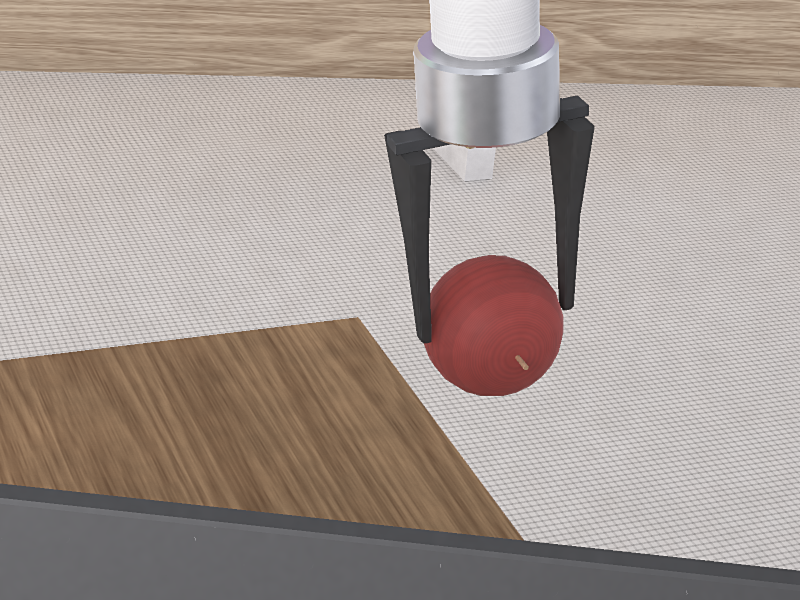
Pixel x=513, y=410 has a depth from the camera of 9.3 feet.
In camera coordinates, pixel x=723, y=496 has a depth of 8.8 feet.
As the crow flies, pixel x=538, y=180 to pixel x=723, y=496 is 3.5 feet.
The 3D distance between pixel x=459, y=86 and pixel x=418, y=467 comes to 1.9 feet.
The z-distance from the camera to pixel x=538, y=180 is 11.8 feet.
